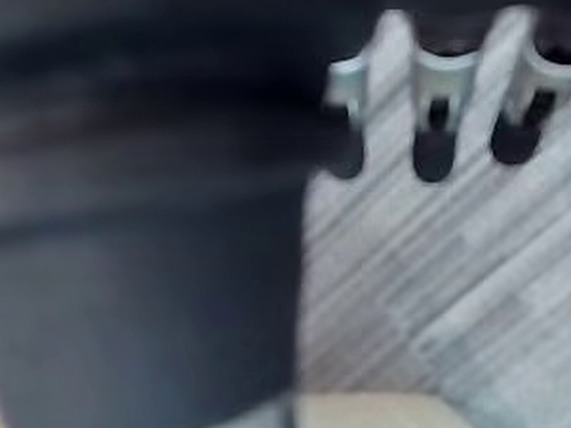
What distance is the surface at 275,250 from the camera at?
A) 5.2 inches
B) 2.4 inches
B
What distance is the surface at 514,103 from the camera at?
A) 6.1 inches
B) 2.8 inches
A
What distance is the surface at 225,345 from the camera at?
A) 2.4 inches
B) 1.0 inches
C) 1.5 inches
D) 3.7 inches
A
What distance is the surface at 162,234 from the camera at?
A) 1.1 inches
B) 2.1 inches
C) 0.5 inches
B
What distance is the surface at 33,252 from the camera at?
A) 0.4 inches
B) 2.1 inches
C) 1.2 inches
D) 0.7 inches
B
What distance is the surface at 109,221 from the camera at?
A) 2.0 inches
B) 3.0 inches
A
